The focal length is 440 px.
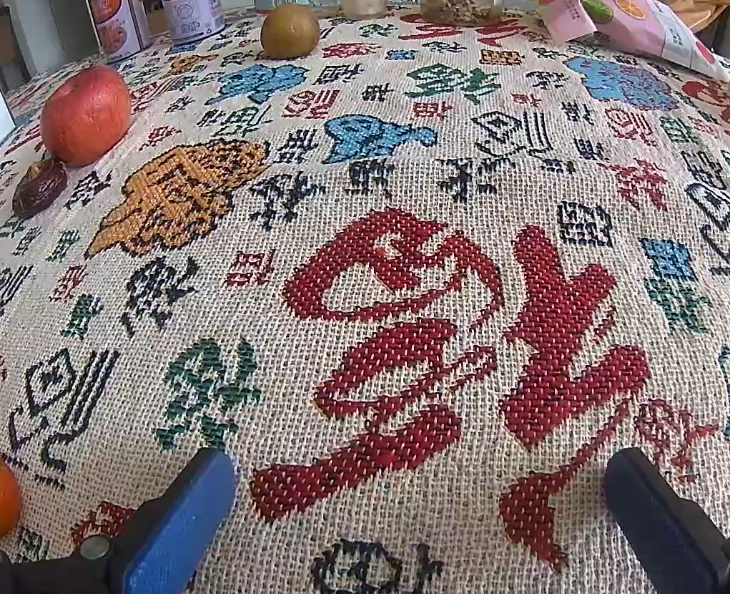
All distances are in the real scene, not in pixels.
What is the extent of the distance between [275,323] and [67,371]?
0.088 m

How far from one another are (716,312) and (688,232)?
42 millimetres

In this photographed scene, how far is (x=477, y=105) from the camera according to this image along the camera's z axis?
0.228 meters

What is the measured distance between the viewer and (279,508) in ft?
0.343

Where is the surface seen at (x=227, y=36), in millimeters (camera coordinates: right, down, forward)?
(-151, -273, 388)

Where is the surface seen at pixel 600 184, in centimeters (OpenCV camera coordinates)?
(9.7, -4.9, 16.1)

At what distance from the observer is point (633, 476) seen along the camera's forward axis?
0.263 ft

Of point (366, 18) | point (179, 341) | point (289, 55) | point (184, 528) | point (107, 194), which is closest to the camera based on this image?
point (184, 528)

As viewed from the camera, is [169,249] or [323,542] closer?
[323,542]

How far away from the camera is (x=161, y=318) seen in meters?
0.151

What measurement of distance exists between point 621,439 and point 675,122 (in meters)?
0.229

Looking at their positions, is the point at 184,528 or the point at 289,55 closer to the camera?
the point at 184,528

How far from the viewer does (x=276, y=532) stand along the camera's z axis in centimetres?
10.0

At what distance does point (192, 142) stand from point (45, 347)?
143mm

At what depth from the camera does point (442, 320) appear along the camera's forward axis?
13.7 centimetres

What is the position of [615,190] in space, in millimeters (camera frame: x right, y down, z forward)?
(104, -47, 159)

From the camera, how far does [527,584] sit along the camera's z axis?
0.084m

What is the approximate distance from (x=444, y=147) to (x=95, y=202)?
0.629 ft

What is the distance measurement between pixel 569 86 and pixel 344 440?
26.2 centimetres

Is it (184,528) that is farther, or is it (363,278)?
(363,278)

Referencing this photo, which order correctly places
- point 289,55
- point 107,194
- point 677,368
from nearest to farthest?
point 677,368, point 107,194, point 289,55

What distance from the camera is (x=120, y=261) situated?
175 millimetres

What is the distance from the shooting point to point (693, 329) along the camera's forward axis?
0.122 m
